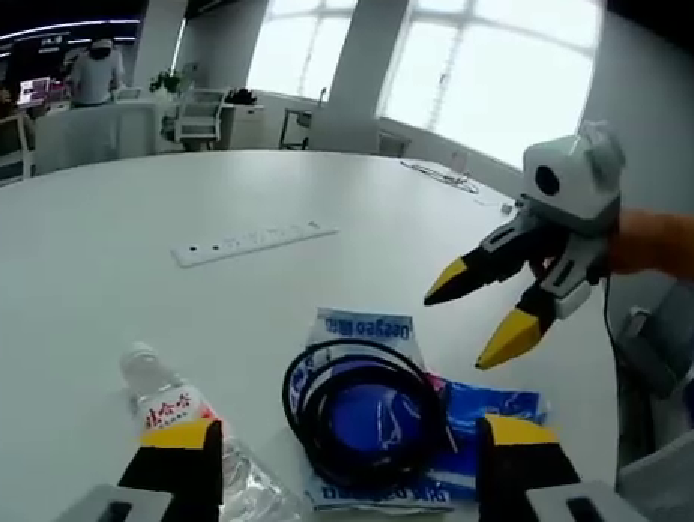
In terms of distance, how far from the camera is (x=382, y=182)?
3.329 feet

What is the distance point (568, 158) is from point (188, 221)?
50.3cm

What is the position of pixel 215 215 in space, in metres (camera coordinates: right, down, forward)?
(-0.223, -0.079, 0.504)

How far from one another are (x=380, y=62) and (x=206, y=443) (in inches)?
125.88

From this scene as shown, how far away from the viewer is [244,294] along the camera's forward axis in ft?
1.140

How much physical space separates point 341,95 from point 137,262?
3.125 meters

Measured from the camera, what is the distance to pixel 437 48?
7.393 feet

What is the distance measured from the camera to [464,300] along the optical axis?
0.464 meters

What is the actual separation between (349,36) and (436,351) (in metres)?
3.410

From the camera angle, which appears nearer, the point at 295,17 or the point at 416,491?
the point at 416,491

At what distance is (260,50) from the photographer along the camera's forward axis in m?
3.670

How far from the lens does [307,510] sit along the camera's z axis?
0.499 ft

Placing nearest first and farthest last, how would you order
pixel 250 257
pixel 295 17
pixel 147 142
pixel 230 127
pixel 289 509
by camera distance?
1. pixel 289 509
2. pixel 250 257
3. pixel 147 142
4. pixel 230 127
5. pixel 295 17

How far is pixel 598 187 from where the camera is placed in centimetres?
16.7

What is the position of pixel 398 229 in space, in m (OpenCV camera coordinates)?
(0.109, -0.067, 0.659)

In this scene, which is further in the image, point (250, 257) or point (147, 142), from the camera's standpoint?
point (147, 142)

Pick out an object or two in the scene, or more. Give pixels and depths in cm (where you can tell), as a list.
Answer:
- white round table [26,331]
- crushed clear bottle [254,509]
- black coiled cable [364,409]
- white power strip [254,241]: 45.8 cm

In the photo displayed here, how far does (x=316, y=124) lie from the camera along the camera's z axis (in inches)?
63.51
